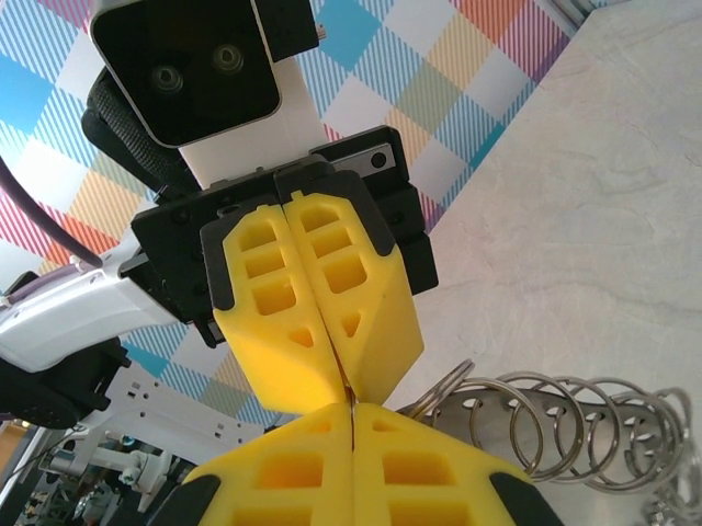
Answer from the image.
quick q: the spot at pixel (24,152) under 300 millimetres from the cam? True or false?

False.

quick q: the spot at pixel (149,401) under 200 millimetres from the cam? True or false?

False.

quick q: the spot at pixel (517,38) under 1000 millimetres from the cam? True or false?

True.

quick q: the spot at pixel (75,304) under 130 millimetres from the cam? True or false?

False.

